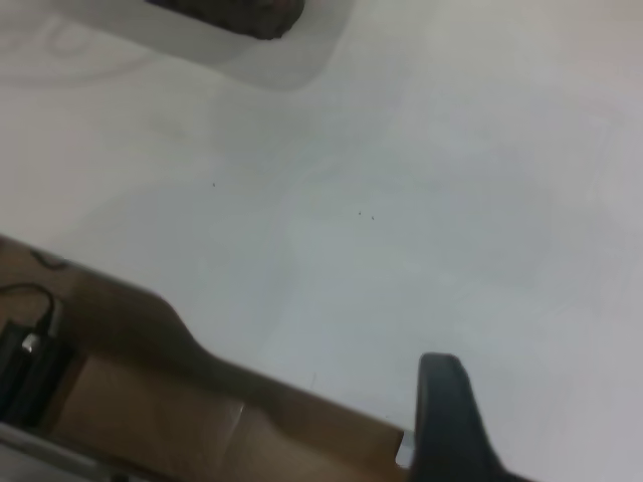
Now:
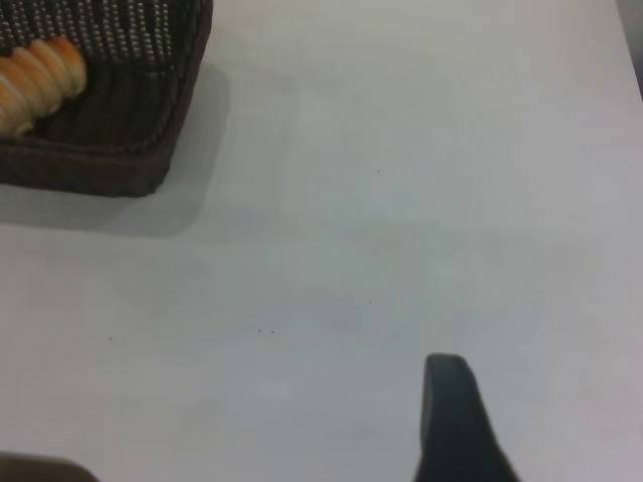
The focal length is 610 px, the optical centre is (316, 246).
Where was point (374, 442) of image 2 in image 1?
[453, 349]
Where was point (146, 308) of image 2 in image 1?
[252, 161]
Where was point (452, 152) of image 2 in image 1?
[622, 56]
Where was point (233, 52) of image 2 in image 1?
out of view
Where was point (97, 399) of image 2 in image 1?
[193, 240]
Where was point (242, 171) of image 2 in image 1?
[379, 31]
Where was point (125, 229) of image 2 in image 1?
[245, 72]
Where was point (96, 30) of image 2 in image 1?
out of view
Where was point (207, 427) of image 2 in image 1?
[292, 293]
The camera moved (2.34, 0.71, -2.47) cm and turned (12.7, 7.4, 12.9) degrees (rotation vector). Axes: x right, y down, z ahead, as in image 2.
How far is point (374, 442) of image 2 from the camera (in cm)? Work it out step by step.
Match in image 1: (453, 349)
Lens distortion: small
Corrected for the turn = (453, 349) rotated by (-12.7, -7.4, -12.9) degrees = (414, 464)
Disparity in x = 414 - 374 = 40 px
Pixels from centre = 414 - 316 = 98 px
Depth = (focal length * move right - pixels from centre * move ahead) / disparity = (610 * 2.34 - 98 * (-2.47)) / 40 = (1427.4 - (-242.06)) / 40 = 1669.46 / 40 = 41.7 cm
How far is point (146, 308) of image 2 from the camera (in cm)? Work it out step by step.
Match in image 1: (252, 161)
Lens distortion: small
Corrected for the turn = (252, 161) rotated by (-12.7, -7.4, -12.9) degrees = (169, 321)
Disparity in x = 169 - 146 = 23 px
Pixels from centre = 169 - 316 = -147 px
Depth = (focal length * move right - pixels from centre * move ahead) / disparity = (610 * 2.34 - (-147) * (-2.47)) / 23 = (1427.4 - 363.09) / 23 = 1064.31 / 23 = 46.3 cm
